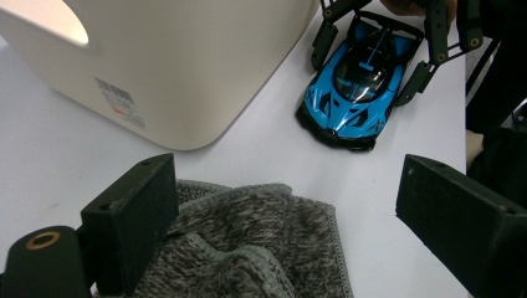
Would you say the blue toy car at [349, 97] is wider than 0.04 m?
Options: Yes | No
Yes
Order the blue toy car at [349, 97] and the grey knit cloth at [251, 246] by distance to the camera: which is closest?
Options: the grey knit cloth | the blue toy car
the grey knit cloth
